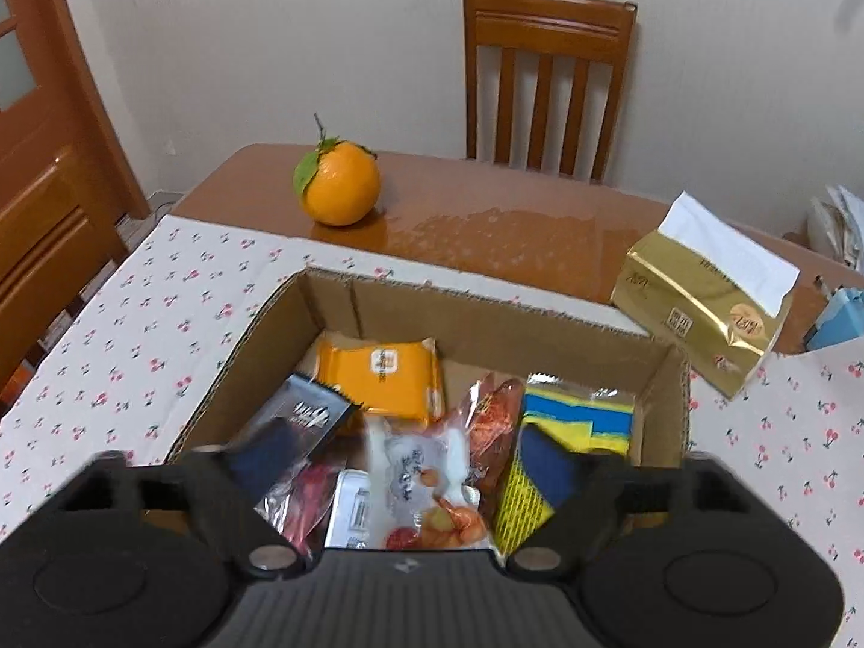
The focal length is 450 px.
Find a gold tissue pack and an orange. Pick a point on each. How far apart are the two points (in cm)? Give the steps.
Gold tissue pack: pixel (705, 297), depth: about 26.8 cm
Orange: pixel (341, 191), depth: about 39.3 cm
Offset in the image plane: about 29.0 cm
Depth offset = 39.3 - 26.8 = 12.5 cm
Straight-line distance = sqrt(offset in the image plane^2 + depth offset^2) = sqrt(29.0^2 + 12.5^2) = 31.6 cm
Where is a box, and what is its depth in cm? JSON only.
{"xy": [483, 303], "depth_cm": 26.3}
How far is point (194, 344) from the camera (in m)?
0.35
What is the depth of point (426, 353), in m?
0.29
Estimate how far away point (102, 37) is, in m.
1.22
